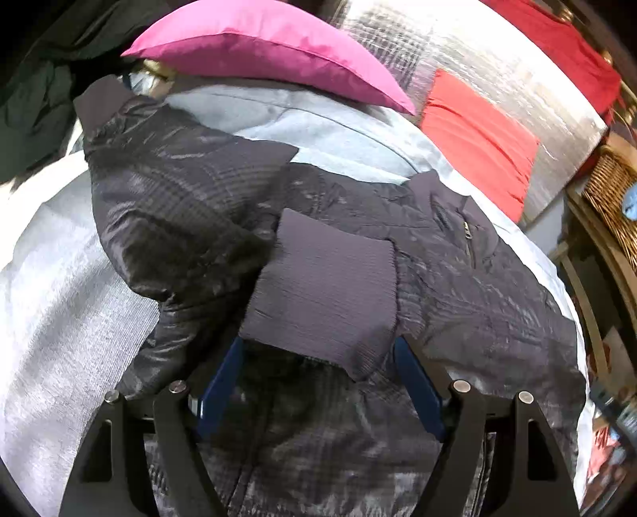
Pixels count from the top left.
Give me the range from the camera to the sleeve at x=171, y=206.
Answer: 10.4cm.
please estimate depth for pixel x=345, y=412
Answer: 11.4cm.
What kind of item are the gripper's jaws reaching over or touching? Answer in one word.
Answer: Jacket
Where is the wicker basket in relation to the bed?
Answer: The wicker basket is next to the bed, on the right side.
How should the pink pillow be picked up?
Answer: Pinch a corner and lift gently.
